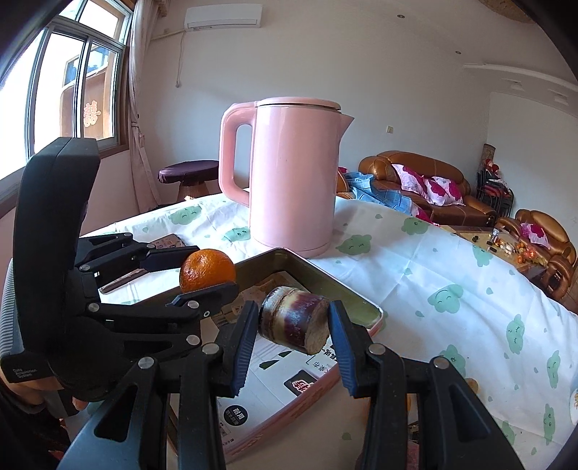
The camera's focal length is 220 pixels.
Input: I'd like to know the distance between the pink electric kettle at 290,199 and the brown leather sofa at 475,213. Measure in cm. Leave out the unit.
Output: 306.8
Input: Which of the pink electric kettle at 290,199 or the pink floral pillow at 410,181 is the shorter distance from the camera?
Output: pink electric kettle
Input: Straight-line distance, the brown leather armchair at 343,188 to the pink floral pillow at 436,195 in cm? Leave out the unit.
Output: 162.6
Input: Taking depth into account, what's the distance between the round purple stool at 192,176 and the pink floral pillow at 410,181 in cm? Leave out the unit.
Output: 210.2
